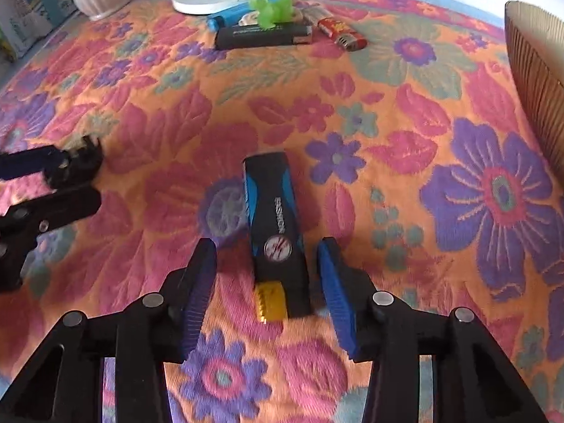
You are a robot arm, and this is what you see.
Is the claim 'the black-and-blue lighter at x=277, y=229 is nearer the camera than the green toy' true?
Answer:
yes
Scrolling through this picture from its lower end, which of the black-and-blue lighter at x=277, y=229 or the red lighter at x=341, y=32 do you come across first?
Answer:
the black-and-blue lighter
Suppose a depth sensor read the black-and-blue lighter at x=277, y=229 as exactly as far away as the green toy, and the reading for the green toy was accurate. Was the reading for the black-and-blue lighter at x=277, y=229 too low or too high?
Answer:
too high
